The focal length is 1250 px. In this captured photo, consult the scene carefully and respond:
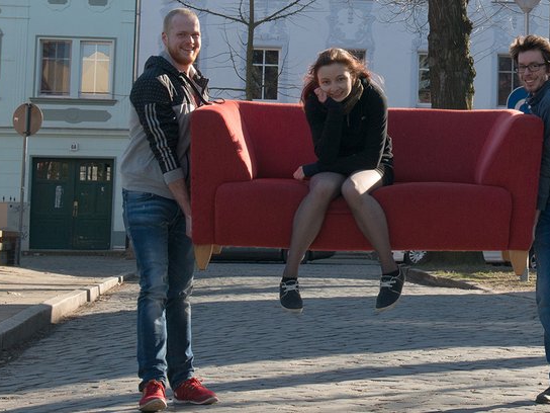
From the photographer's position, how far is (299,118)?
6.54 meters

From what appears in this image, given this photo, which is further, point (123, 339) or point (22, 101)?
point (22, 101)

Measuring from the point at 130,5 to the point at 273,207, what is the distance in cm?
3035

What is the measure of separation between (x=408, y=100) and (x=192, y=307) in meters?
23.1

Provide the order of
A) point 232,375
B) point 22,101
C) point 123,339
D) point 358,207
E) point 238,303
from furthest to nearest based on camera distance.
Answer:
1. point 22,101
2. point 238,303
3. point 123,339
4. point 232,375
5. point 358,207

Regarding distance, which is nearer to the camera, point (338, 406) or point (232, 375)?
point (338, 406)

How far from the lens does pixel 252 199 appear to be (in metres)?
5.97

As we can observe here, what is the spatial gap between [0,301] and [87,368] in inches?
205

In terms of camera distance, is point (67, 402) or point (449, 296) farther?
point (449, 296)

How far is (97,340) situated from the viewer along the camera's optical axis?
9.92m

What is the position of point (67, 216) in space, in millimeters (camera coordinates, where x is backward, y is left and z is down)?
(-35630, 5816, 270)

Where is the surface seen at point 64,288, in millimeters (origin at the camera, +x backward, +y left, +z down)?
(-15492, 2565, 1005)

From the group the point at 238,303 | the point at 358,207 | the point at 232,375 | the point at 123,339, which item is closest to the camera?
the point at 358,207

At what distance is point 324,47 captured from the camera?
3648 cm

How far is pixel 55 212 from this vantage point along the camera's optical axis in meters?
35.6

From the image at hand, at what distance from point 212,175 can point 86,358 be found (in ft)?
10.2

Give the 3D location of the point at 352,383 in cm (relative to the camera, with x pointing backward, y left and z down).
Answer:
(-690, -43, 97)

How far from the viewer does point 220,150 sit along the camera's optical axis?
589 cm

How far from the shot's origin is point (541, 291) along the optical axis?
6159 mm

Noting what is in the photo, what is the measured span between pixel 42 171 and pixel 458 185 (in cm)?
3040

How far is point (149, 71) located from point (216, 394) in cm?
174

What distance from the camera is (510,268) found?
2118cm

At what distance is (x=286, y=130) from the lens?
21.6ft
